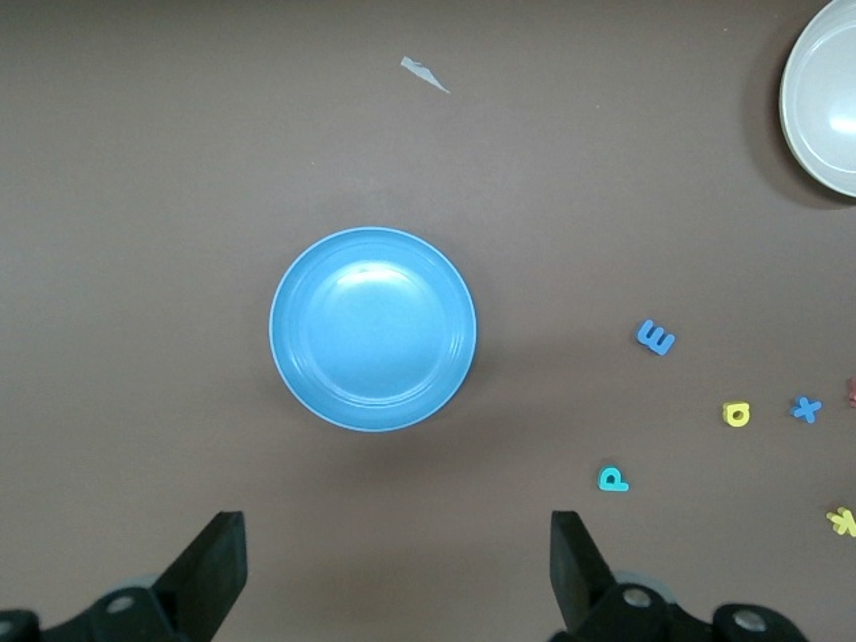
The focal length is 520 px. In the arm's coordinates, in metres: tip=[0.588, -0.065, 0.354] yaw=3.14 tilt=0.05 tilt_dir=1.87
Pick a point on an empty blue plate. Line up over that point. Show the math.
Empty blue plate: pixel (372, 328)
Where the gripper would land: (416, 340)
Offset right in the picture ≈ -0.043 m
Offset up in the picture ≈ 0.013 m
Picture right, in the arm's axes = (cos(yaw), sin(yaw)) = (cos(3.14), sin(3.14)) = (-1.000, 0.002)
Picture up, in the arm's axes = (-sin(yaw), cos(yaw)) = (-0.002, -1.000)
Move = offset right * picture right + offset up * picture up = -0.043 * (-1.000, 0.002) + 0.013 * (-0.002, -1.000) = (0.043, -0.013) m
Target = tip + move = (0.588, -0.065) + (0.043, -0.013) = (0.631, -0.078) m
Distance to move = sqrt(0.043^2 + (-0.013)^2) = 0.045 m
Lined up before moving (within 0.02 m)? 0.045 >= 0.02, so no
